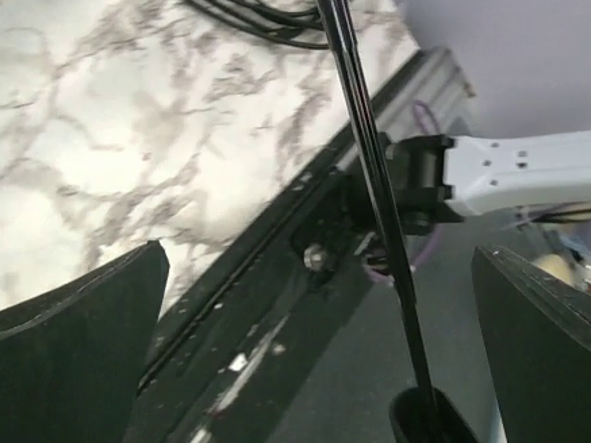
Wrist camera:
deeper of the shaft at pixel column 368, row 133 and the surface at column 118, row 193 = surface at column 118, row 193
Euclidean distance the surface at column 365, row 284 to the shaft at pixel column 368, row 133 (centimetres) = 44.5
the surface at column 365, row 284 z distance from camera (centimetres) = 59.3
the surface at column 121, row 173 rearward offset from the surface at column 135, row 385 (centimetres) = 30.6
lens-to-surface at column 98, row 91 distance (centimetres) = 43.3
the surface at column 199, row 343 depth estimate (centimetres) = 46.6
the surface at column 98, row 91 to the surface at column 121, row 173 dist (centimetres) = 6.8
